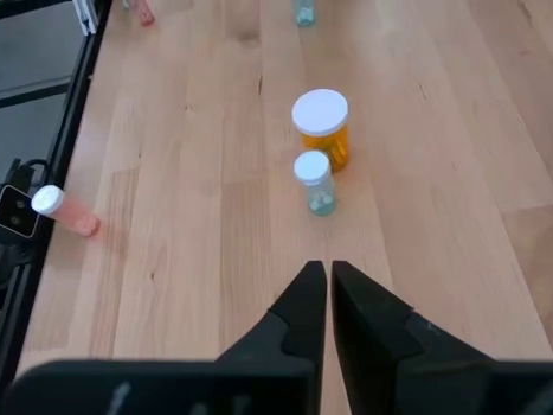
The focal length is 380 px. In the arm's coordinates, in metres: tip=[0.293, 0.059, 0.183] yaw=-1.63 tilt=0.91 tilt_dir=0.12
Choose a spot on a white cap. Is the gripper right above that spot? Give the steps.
White cap: at (320, 108)
Spot straight below the gripper: (367, 371)
Gap right in the picture ≈ -0.015 m
Gap up in the picture ≈ 0.188 m
Picture right, in the arm's axes = (cos(yaw), sin(yaw)) = (cos(-1.63), sin(-1.63)) = (-0.059, -0.998)
Picture up, in the arm's axes = (-sin(yaw), cos(yaw)) = (0.998, -0.059)
Move = gap right * picture right + gap up * picture up = -0.015 * (-0.059, -0.998) + 0.188 * (0.998, -0.059) = (0.189, 0.004) m
Target = tip + move = (0.293, 0.059) + (0.189, 0.004) = (0.482, 0.063) m
Length of the move = sqrt(0.189^2 + 0.004^2) = 0.189 m
Lined up (within 0.02 m)? 0.189 >= 0.02, so no
